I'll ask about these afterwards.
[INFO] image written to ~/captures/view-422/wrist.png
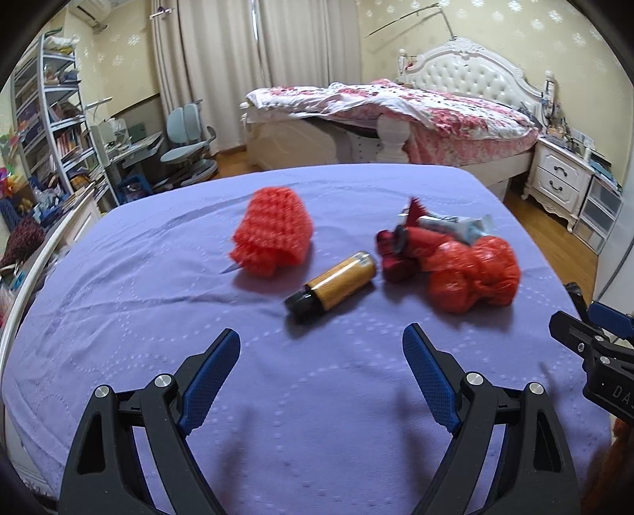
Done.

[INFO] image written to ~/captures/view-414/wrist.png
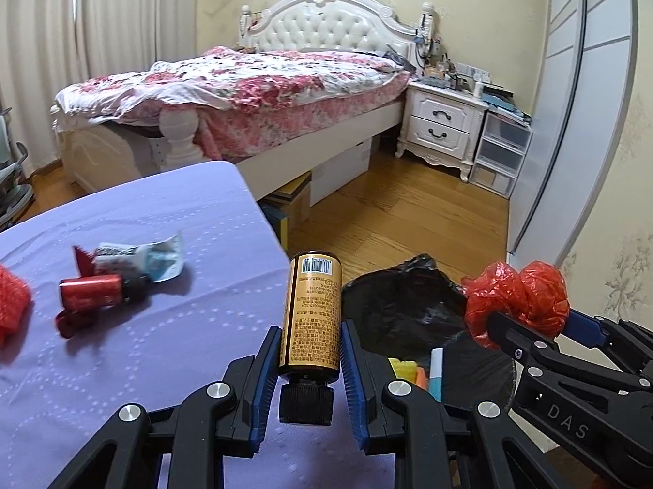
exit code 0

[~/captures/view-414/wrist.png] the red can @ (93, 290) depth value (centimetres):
17
